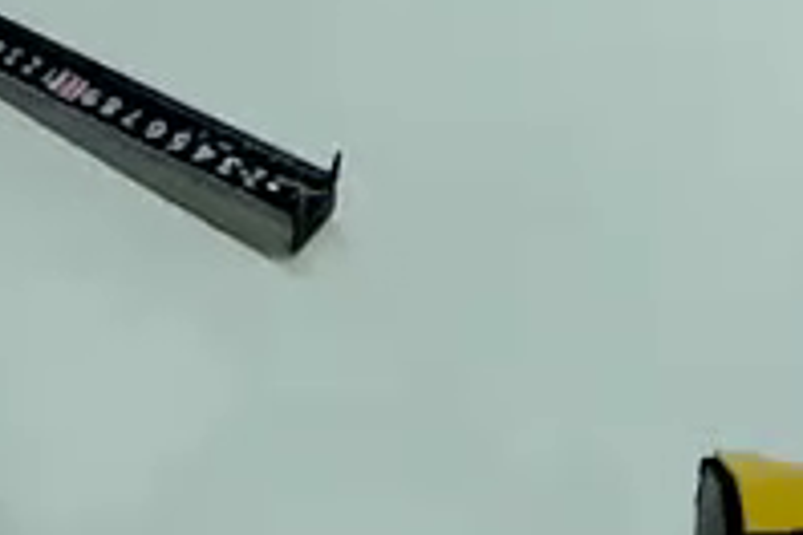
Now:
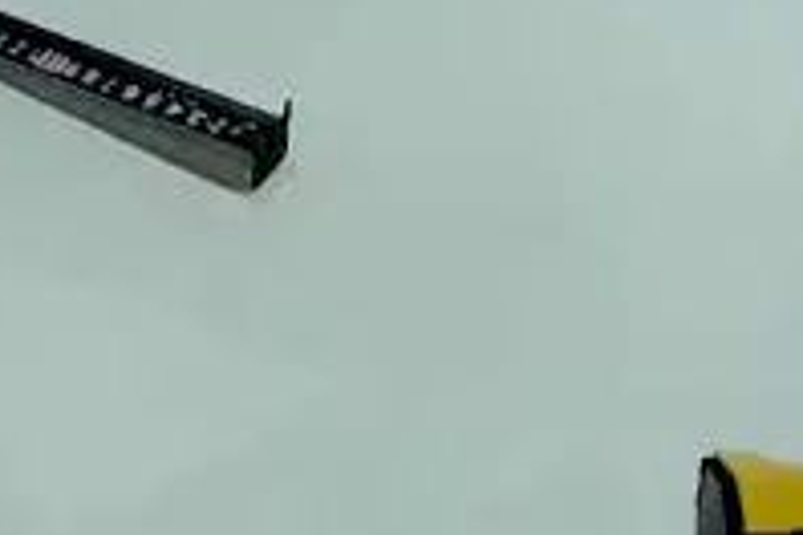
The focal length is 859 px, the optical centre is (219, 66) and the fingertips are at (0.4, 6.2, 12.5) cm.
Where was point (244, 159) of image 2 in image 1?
[267, 188]
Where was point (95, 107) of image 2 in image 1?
[109, 138]
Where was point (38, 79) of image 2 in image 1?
[51, 104]
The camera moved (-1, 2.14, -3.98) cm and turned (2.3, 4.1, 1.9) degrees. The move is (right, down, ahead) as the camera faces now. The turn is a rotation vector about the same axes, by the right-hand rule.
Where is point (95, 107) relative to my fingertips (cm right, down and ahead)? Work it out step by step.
Match in image 1: (109, 138)
Lens distortion: small
Corrected for the turn = (109, 138) rotated by (-2.3, -4.1, -1.9) degrees = (48, 179)
Disparity in y = 179 - 107 = 72 px
Pixels from centre = 179 - 66 = 113 px
Depth = (focal length * move down - pixels from centre * move ahead) / disparity = (859 * 2.14 - 113 * (-3.98)) / 72 = (1838.26 - (-449.74)) / 72 = 2288 / 72 = 31.8 cm
Right of the camera = (x - centre x) * depth / focal length = (95 - 219) * 31.8 / 859 = -4.6 cm
Down from the camera = (y - centre y) * depth / focal length = (107 - 66) * 31.8 / 859 = 1.5 cm
From the fingertips = (right, down, depth) - fingertips = (-4.6, 1.5, 31.8) - (0.4, 6.2, 12.5) = (-5.0, -4.7, 19.3) cm
Would the fingertips close on that exact spot? no
